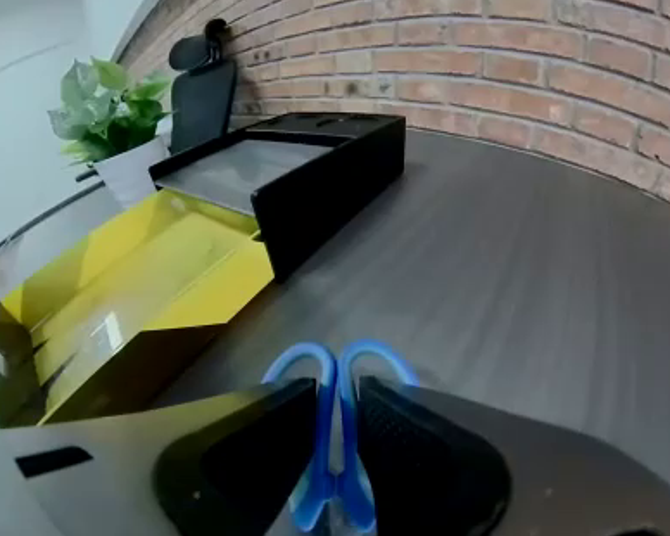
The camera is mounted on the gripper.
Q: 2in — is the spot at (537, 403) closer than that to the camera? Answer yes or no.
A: no
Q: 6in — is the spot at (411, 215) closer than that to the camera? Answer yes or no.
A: no
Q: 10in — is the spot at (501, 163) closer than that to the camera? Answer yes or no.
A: no
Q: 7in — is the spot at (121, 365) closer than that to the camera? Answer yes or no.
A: yes
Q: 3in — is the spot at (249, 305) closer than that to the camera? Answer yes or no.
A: no
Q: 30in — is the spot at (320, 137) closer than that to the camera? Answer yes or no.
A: yes
